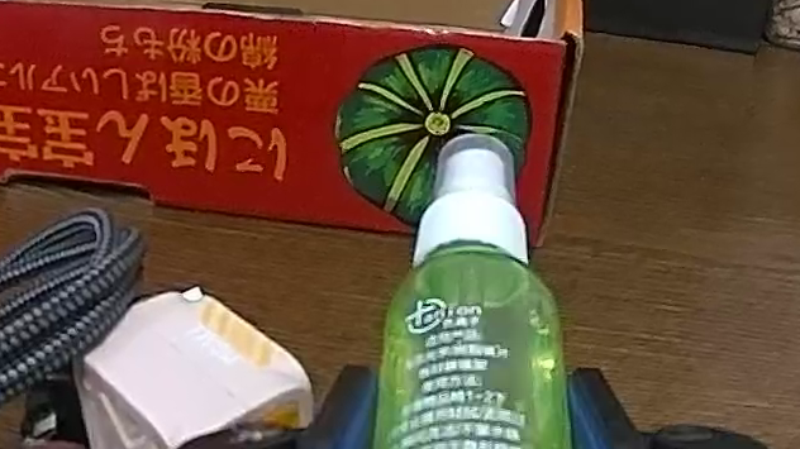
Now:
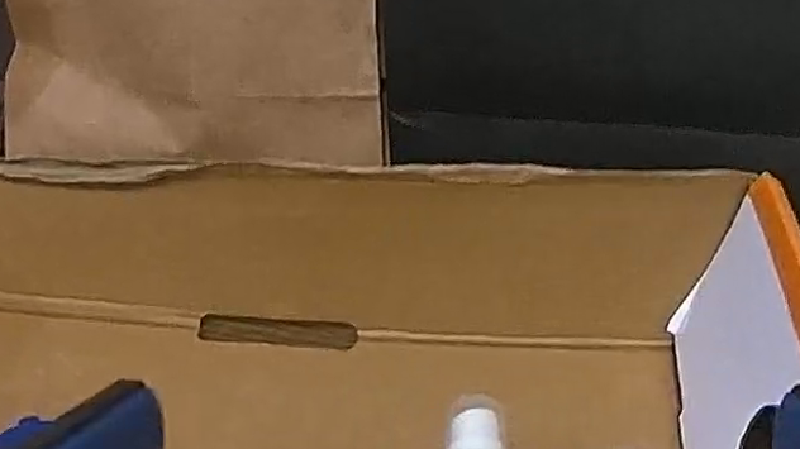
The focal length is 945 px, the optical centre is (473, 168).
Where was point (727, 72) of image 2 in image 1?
out of view
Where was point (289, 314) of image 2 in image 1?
[259, 5]
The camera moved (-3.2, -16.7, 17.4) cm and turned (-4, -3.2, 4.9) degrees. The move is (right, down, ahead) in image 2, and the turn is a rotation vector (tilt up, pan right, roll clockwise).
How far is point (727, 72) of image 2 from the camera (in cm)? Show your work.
Same point in image 1: out of view, so can't triangulate
Depth by eye: about 32.0 cm
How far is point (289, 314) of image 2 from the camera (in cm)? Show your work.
Same point in image 1: (259, 5)
Lens distortion: small
Corrected for the turn = (259, 5) rotated by (4, 3.2, -4.9) degrees = (295, -45)
Shift in y = -45 - 314 = -359 px
Pixels from centre = -45 - 168 = -213 px
Depth = (focal length * move down - pixels from centre * move ahead) / shift = (945 * (-16.7) - (-213) * 17.4) / (-359) = (-15781.5 - (-3706.2)) / (-359) = -12075.3 / (-359) = 33.6 cm
